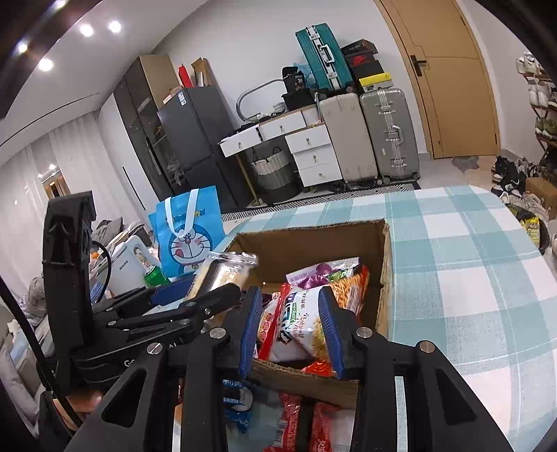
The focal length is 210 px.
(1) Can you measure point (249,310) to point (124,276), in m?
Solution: 0.605 metres
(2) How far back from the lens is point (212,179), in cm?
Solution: 203.7 centimetres
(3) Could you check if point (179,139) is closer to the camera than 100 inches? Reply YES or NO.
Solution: YES
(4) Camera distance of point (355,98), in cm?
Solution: 125.9 centimetres
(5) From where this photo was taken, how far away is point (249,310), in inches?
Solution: 3.8 inches
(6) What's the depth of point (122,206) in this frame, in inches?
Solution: 103.4 inches
